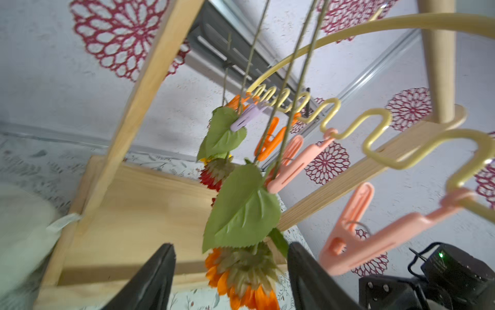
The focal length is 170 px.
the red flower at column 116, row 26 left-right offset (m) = left 0.214
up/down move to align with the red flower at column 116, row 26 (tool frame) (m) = up 0.139
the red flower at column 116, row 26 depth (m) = 0.311
